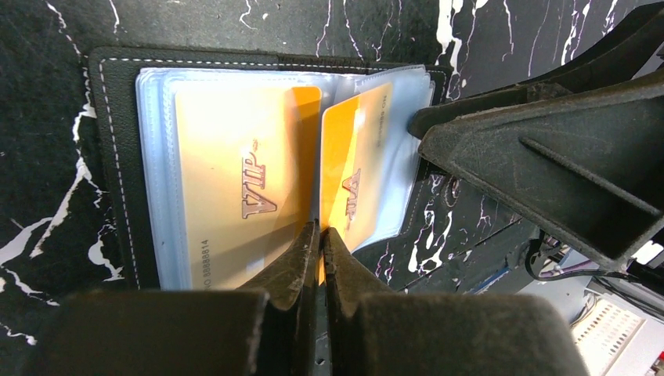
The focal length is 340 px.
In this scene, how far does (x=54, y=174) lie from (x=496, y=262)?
356mm

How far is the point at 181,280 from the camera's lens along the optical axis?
0.427ft

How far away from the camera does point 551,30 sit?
216mm

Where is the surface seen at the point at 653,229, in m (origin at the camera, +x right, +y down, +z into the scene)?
(0.110, 0.013, 0.112)

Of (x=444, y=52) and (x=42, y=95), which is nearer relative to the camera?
(x=42, y=95)

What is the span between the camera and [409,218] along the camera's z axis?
0.217 metres

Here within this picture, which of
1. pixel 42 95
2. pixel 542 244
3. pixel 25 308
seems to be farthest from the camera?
pixel 542 244

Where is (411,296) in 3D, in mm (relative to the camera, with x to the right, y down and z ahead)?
(9, 10, 34)

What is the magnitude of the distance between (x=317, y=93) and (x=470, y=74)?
10.6cm

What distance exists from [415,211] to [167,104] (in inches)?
6.37

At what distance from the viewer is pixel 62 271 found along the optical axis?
0.379 ft

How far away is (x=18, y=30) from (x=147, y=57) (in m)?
0.029

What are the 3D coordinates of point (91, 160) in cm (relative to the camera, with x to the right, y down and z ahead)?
(-7.4, -1.0, 10.6)

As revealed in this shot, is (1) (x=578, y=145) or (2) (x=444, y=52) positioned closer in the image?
(1) (x=578, y=145)

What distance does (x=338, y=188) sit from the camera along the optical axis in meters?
0.153

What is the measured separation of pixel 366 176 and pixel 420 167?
47 mm

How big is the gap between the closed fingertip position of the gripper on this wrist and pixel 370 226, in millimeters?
49

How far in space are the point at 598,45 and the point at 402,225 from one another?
0.440ft

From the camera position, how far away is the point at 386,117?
16.0cm

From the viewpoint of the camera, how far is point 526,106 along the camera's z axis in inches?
4.69

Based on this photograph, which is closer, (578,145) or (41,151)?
(41,151)

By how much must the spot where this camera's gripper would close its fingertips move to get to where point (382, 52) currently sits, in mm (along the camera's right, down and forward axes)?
(27, -80, 1)

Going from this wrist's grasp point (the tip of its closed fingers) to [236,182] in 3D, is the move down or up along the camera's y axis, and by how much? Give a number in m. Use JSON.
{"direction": "up", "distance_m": 0.021}

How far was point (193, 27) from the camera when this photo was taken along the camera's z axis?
0.106m

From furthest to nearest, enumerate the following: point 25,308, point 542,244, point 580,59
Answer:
point 542,244 > point 580,59 > point 25,308

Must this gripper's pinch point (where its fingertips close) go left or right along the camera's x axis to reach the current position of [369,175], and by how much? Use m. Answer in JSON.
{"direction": "right", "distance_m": 0.024}

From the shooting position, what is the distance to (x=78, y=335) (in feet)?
0.101
